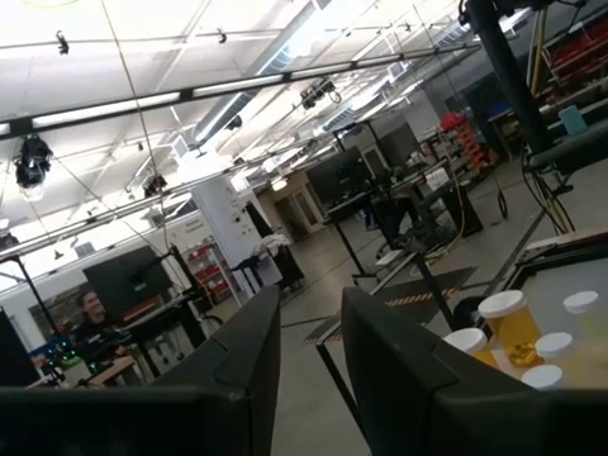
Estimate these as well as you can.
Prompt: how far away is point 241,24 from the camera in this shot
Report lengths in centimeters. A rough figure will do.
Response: 360

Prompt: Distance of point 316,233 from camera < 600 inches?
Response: Yes.

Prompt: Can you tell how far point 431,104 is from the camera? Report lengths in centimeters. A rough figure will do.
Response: 534

